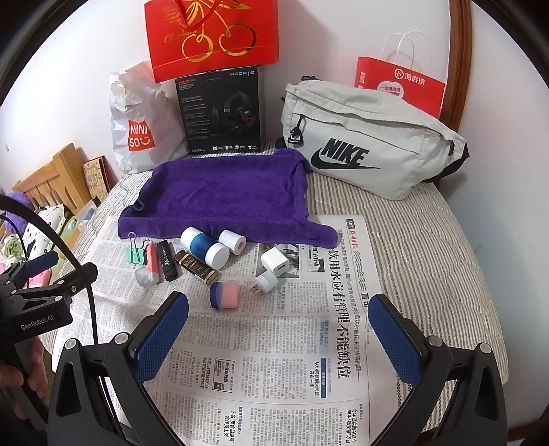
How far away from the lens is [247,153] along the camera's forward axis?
53.7 cm

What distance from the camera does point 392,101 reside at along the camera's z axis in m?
0.320

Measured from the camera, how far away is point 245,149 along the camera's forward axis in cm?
53.2

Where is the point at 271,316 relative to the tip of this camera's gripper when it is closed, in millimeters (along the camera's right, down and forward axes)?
(-10, 64, 113)

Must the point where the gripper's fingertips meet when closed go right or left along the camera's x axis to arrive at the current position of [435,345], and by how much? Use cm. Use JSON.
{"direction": "right", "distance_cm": 6.0}

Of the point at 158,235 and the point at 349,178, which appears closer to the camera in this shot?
the point at 158,235

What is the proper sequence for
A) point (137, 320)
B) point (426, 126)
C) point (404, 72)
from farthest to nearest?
1. point (404, 72)
2. point (426, 126)
3. point (137, 320)

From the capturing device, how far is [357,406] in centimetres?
16.5

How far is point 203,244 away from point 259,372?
0.607ft

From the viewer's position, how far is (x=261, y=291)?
0.897 ft

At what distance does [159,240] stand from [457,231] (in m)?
0.601

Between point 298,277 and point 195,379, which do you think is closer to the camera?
point 195,379

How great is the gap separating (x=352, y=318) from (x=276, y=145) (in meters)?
0.480

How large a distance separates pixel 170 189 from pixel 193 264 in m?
0.235

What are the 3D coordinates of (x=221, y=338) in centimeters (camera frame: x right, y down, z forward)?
(-6.9, 12.5, 22.5)

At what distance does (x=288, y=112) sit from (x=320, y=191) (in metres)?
0.193

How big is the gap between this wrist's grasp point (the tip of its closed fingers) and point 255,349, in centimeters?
13.3

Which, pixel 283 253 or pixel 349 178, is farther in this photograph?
pixel 349 178

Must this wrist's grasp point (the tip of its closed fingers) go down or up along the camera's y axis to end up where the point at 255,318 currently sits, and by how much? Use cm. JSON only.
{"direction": "down", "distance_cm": 6.7}

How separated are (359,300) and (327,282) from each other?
0.051 m

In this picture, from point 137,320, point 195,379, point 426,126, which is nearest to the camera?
point 195,379

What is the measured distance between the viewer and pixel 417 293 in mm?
256

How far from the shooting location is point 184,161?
453mm

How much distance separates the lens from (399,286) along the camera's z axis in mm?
267

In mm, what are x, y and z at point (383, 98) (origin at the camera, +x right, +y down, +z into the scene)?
(212, -274, 329)

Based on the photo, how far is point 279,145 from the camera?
1.787 feet

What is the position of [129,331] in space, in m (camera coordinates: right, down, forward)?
(-0.205, 0.135, 0.214)
